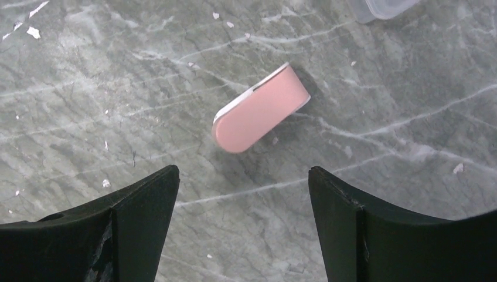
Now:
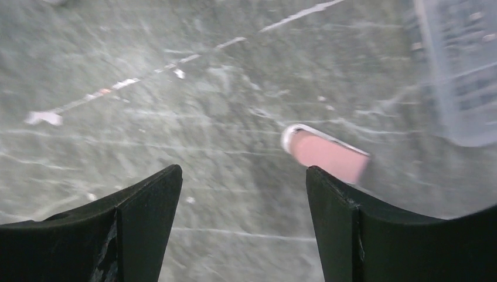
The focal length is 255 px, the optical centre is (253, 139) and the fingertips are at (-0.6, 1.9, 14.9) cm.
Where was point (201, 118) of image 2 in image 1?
[81, 82]
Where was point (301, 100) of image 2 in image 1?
[192, 24]
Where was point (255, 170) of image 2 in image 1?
[167, 126]
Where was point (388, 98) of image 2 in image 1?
out of view
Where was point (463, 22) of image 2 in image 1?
out of view
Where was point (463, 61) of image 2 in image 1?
out of view
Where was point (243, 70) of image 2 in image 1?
[110, 6]
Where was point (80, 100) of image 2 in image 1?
out of view
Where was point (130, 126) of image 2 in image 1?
[1, 116]
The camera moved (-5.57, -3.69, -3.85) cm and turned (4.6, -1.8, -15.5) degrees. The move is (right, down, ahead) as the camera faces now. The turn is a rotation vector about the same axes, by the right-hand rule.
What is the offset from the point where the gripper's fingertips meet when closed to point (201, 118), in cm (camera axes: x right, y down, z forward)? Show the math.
In image 1: (81, 82)
Lens distortion: small
Corrected for the turn = (81, 82) rotated by (-4.6, 1.8, 15.5) degrees = (114, 63)
Parallax in x = 114 - 201 = -87 px
Pixels from centre = 114 - 253 = -139 px
Depth = (focal length × move right - pixels from centre × move ahead) / parallax = (255 × (-5.57) - (-139) × (-3.85)) / (-87) = (-1420.35 - 535.15) / (-87) = -1955.5 / (-87) = 22.5 cm
Right of the camera = (x - centre x) × depth / focal length = (201 - 253) × 22.5 / 255 = -4.6 cm
Down from the camera = (y - centre y) × depth / focal length = (118 - 139) × 22.5 / 255 = -1.9 cm
From the fingertips = (right, down, depth) - fingertips = (-4.6, -1.9, 22.5) - (-0.6, 1.9, 14.9) = (-4.0, -3.8, 7.6) cm
Would the fingertips close on that exact spot? no
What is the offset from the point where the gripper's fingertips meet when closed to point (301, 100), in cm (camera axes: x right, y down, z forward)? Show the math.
In image 1: (192, 24)
Lens distortion: small
Corrected for the turn = (192, 24) rotated by (-4.6, 1.8, 15.5) degrees = (231, 38)
Parallax in x = 231 - 301 = -70 px
Pixels from centre = 231 - 253 = -22 px
Depth = (focal length × move right - pixels from centre × move ahead) / parallax = (255 × (-5.57) - (-22) × (-3.85)) / (-70) = (-1420.35 - 84.7) / (-70) = -1505.05 / (-70) = 21.5 cm
Right of the camera = (x - centre x) × depth / focal length = (301 - 253) × 21.5 / 255 = 4.0 cm
Down from the camera = (y - centre y) × depth / focal length = (100 - 139) × 21.5 / 255 = -3.3 cm
From the fingertips = (right, down, depth) - fingertips = (4.0, -3.3, 21.5) - (-0.6, 1.9, 14.9) = (4.6, -5.2, 6.6) cm
Would the fingertips close on that exact spot? no
